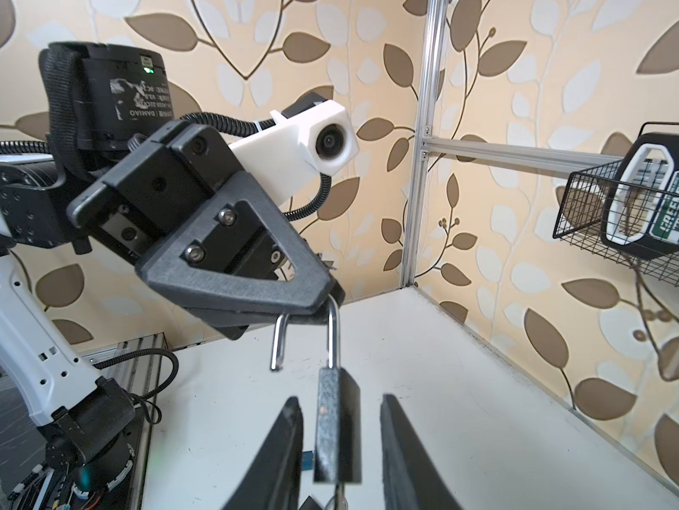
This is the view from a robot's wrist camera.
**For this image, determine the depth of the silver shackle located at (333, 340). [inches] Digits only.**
3.8

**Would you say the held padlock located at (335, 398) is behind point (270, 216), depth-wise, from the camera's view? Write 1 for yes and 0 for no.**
0

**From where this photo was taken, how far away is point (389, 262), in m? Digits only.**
0.948

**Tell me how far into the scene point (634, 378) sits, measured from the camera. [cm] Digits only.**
47.1

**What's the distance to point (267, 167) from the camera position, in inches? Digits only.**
6.7

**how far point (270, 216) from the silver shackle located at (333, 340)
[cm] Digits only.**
6.1

